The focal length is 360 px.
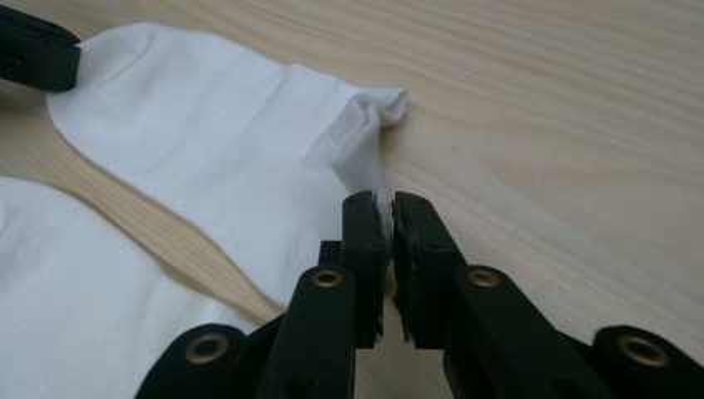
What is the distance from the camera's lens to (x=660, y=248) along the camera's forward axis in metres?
0.112

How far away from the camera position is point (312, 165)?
0.120m

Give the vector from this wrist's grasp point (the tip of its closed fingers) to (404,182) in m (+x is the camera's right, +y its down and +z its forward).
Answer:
(0.010, -0.013, 0.020)

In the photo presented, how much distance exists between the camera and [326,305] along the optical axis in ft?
0.201

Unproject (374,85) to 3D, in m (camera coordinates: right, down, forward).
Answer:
(0.010, -0.048, 0.153)

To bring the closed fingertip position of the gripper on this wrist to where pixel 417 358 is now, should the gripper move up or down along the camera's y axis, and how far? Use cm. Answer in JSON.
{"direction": "down", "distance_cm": 4.0}

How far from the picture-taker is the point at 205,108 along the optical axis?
159mm

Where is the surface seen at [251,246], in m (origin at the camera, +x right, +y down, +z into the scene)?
(-0.035, 0.017, 0.125)

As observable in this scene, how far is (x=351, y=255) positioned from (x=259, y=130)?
94mm

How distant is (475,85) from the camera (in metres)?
0.148

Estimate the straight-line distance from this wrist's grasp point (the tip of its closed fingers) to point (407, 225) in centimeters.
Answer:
2.9

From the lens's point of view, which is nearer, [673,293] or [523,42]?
[673,293]

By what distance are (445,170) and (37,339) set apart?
151 mm

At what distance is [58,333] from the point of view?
11.9cm

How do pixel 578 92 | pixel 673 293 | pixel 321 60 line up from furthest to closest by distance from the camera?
pixel 321 60 → pixel 578 92 → pixel 673 293

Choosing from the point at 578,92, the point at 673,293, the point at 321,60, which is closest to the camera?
the point at 673,293

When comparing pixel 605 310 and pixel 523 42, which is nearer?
pixel 605 310

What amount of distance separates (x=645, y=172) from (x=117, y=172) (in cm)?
20.0

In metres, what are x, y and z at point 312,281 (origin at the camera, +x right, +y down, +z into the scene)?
(-0.007, 0.016, 0.068)

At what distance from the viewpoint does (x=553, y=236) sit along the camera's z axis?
0.117 metres

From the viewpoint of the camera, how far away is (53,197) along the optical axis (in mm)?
142

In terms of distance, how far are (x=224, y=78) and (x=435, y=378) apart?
149 millimetres

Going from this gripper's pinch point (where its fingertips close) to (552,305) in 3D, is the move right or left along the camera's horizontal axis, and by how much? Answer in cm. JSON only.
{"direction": "right", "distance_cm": 5.2}

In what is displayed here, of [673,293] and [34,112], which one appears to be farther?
[34,112]

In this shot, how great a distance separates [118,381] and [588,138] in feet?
0.581

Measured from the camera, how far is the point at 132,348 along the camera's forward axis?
11.3 centimetres

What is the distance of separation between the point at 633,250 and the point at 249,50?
17.3 cm
